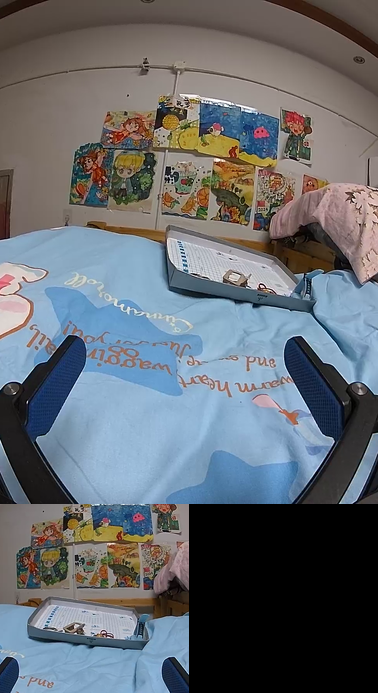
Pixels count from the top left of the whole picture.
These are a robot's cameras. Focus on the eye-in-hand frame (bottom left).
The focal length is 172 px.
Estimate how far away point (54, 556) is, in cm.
138.2
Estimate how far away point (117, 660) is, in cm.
38.9
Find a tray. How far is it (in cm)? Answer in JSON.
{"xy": [87, 640], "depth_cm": 45.7}
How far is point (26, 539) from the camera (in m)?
1.399
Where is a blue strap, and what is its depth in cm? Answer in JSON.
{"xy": [141, 629], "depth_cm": 46.7}
